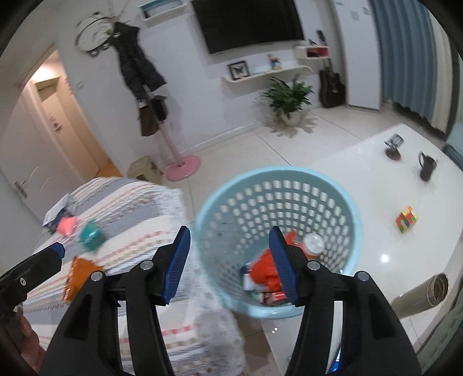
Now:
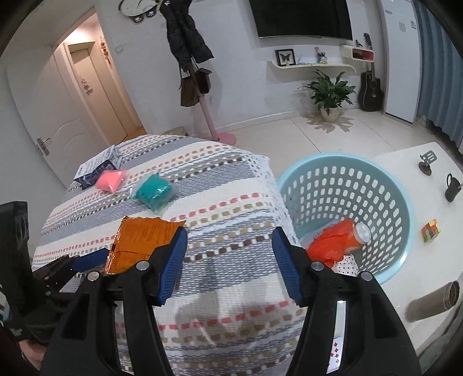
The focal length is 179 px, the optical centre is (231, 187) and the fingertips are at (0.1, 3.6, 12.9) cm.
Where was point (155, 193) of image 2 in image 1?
[88, 238]
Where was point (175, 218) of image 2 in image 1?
[104, 257]
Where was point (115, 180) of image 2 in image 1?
[69, 226]
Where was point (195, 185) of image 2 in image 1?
[119, 227]
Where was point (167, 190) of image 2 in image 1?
[96, 234]
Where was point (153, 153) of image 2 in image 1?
[97, 197]
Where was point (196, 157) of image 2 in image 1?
[122, 200]
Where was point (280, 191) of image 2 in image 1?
[204, 219]
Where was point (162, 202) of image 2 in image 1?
[95, 245]
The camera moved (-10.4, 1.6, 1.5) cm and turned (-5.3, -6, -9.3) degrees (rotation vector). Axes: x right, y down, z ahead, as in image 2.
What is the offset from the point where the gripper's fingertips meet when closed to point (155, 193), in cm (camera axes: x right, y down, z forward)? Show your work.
Same point in image 1: (88, 238)
Lens distortion: too large to triangulate
Estimated depth: about 20.3 cm
Right of the camera: about -9.2 cm
Down from the camera: about 0.7 cm
Offset = (right, down, depth) - fingertips = (-9.2, 0.7, 20.3) - (0.1, 3.6, 12.9) = (-9.3, -2.9, 7.4) cm
Is that point where the fingertips would close? no
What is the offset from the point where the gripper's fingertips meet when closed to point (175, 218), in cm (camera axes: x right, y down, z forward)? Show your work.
Same point in image 1: (104, 257)
Lens distortion: too large to triangulate
Estimated depth: about 20.3 cm
Right of the camera: about -6.6 cm
Down from the camera: about 3.6 cm
Offset = (right, down, depth) - fingertips = (-6.6, 3.6, 20.3) - (0.1, 3.6, 12.9) = (-6.7, 0.0, 7.4) cm
Is that point where the fingertips would close? no
